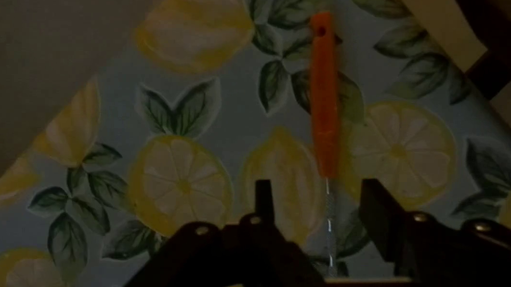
Operator: What is the position of the orange handle expressed in the camera frame? Axes: x right, y down, z forward. Answer in meters.
Robot: (0.044, -0.052, 0.224)
